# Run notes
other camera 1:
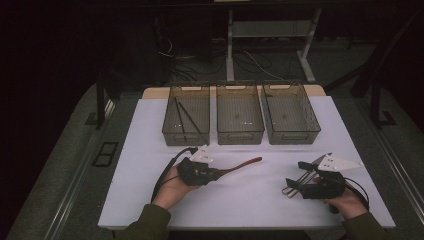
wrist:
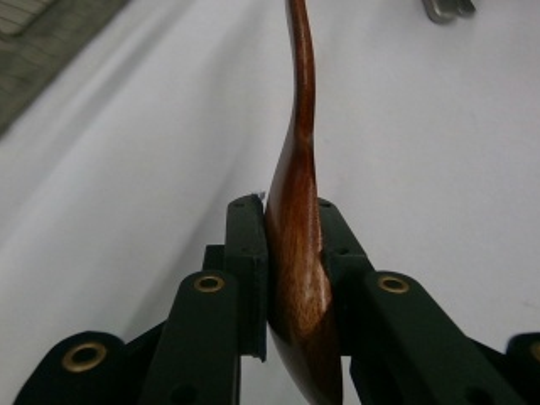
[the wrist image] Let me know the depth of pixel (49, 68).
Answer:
17.0 cm from the camera.
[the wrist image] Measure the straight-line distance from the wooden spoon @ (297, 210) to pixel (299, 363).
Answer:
I'd say 3.2 cm.
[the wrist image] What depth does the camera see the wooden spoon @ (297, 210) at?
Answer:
I'd say 8.3 cm.
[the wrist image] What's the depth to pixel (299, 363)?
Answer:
I'd say 7.2 cm.
